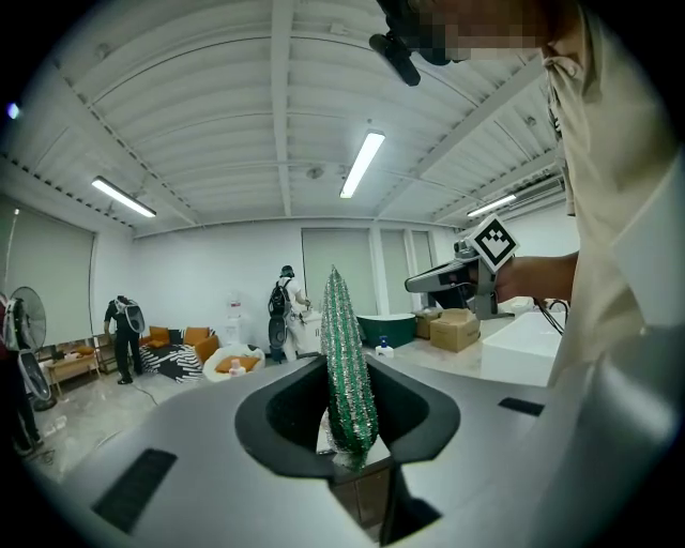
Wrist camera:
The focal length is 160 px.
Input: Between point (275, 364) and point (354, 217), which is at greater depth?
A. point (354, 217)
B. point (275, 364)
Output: A. point (354, 217)
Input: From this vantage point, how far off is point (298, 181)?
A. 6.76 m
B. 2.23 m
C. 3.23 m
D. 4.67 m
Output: B. 2.23 m
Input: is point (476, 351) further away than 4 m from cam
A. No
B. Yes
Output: A. No
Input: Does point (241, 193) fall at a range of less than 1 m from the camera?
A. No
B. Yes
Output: A. No
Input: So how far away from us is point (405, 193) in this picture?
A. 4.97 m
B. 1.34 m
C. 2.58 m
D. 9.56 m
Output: C. 2.58 m
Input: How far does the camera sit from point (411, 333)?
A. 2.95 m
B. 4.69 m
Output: A. 2.95 m
